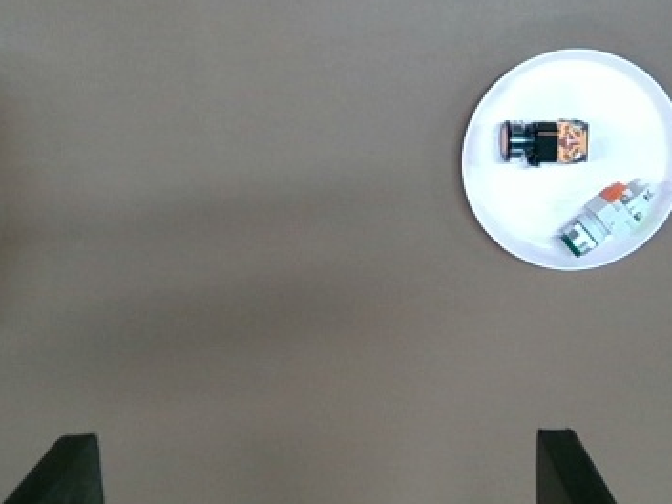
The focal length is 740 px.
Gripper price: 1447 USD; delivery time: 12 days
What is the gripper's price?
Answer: The gripper's price is 1447 USD.
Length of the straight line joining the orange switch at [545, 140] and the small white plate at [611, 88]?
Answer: 76 millimetres
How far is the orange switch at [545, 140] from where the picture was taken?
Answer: 588 millimetres
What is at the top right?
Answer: It is a round white plate with two small parts on it.
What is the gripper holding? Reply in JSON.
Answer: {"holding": null}
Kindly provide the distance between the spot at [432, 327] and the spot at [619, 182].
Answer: 205 millimetres
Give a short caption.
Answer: Two small components on a plate
